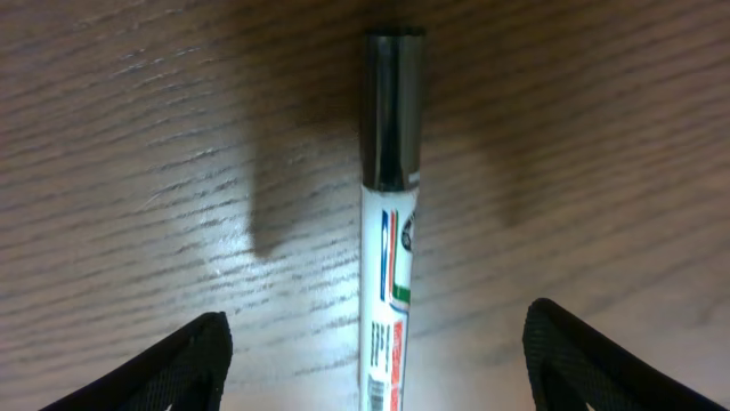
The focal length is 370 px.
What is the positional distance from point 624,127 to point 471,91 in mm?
46

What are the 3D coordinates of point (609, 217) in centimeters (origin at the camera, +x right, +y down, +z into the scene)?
(7.8, 0.4, 11.5)

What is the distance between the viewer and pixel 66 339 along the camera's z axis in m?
0.13

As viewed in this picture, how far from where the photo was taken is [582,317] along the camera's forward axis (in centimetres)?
13.2

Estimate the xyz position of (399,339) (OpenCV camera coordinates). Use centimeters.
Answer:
(1.2, 4.1, 11.2)

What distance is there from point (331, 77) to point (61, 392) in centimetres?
15.1

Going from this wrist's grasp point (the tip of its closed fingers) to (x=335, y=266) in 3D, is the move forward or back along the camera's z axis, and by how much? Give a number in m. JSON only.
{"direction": "forward", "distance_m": 0.023}

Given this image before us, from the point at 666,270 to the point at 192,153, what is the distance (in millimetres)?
156

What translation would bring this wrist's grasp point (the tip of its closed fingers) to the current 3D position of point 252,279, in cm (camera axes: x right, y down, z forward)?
(-3.5, -1.1, 2.4)

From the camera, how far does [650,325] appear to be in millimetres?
135

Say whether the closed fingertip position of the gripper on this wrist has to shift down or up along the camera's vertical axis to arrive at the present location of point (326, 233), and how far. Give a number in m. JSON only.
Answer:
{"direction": "up", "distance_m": 0.026}

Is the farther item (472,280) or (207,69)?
(472,280)

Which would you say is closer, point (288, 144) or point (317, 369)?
point (288, 144)

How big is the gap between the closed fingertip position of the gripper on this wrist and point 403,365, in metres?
0.03

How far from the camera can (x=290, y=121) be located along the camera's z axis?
99mm

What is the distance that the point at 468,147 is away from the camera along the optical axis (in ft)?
0.34

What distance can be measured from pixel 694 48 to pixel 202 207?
0.14 metres

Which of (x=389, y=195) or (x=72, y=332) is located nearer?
(x=389, y=195)

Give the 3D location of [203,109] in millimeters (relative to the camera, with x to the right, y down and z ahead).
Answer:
(-41, -25, 97)

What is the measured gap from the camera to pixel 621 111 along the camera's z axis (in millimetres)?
101

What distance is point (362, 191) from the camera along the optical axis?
0.10 meters

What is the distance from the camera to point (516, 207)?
112 millimetres

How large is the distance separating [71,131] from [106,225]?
2.8 cm

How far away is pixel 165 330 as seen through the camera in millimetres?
126

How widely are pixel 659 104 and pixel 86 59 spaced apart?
15.1 cm
